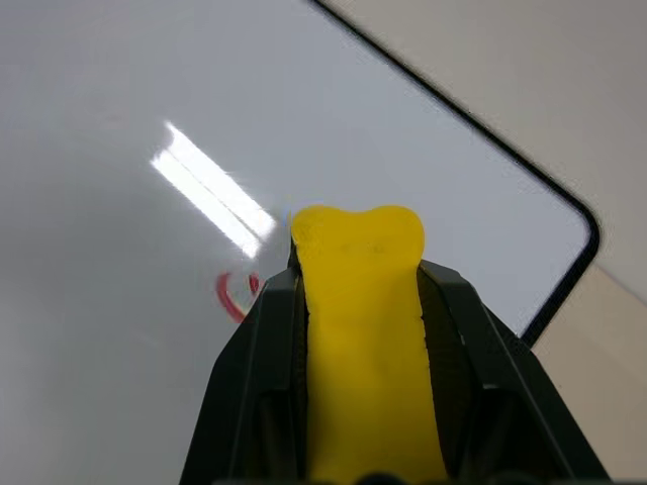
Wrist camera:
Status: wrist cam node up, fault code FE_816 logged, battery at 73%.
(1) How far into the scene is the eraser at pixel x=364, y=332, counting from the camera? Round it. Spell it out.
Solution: Nine centimetres
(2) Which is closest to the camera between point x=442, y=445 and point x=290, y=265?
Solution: Point x=442, y=445
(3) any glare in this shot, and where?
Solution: Yes, bright streaks on the white surface
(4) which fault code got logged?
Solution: FE_816
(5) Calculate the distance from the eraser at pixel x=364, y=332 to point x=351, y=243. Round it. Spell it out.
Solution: Two centimetres
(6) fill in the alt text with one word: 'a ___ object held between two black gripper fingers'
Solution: Yellow
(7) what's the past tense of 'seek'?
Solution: Sought
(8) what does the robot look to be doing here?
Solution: Probably wiping a red mark off a whiteboard
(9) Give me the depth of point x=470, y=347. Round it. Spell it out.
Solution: Seven centimetres
